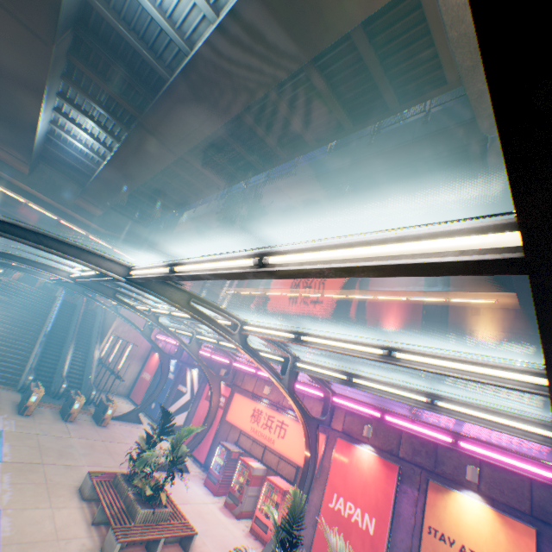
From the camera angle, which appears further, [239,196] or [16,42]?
[239,196]

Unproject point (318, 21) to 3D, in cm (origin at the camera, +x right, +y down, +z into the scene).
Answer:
(105, -622, 676)

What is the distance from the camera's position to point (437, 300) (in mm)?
17875

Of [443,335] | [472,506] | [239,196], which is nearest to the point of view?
[472,506]

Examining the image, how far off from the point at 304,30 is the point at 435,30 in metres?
3.45

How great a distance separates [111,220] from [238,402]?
67.7 ft

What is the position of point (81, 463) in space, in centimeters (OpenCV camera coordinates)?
(-829, 799, 1176)

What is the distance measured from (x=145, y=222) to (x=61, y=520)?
23.3 metres

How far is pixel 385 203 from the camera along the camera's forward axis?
46.1 ft

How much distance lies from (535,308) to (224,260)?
122 inches

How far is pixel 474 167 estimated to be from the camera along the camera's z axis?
408 inches

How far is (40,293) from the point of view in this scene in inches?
986

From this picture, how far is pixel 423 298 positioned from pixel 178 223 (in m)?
22.8

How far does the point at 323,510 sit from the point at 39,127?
23.3 m

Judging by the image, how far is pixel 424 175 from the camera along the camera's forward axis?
11422 millimetres

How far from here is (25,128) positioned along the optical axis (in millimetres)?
15719

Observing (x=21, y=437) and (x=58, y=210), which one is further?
(x=58, y=210)

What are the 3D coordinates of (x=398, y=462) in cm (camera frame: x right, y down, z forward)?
(449, 683, 1009)

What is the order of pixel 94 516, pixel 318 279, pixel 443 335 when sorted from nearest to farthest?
pixel 94 516, pixel 318 279, pixel 443 335

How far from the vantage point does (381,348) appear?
550 cm

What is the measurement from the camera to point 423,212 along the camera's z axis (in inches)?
535

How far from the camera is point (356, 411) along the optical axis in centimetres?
1085
